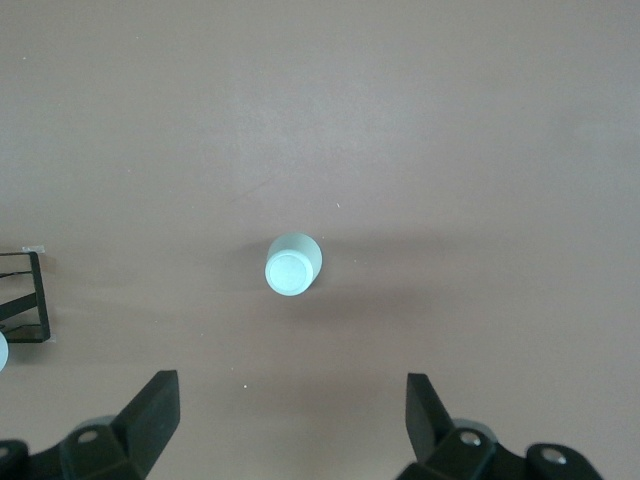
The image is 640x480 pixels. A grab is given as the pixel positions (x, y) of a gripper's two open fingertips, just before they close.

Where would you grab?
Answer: [[263, 252], [322, 275]]

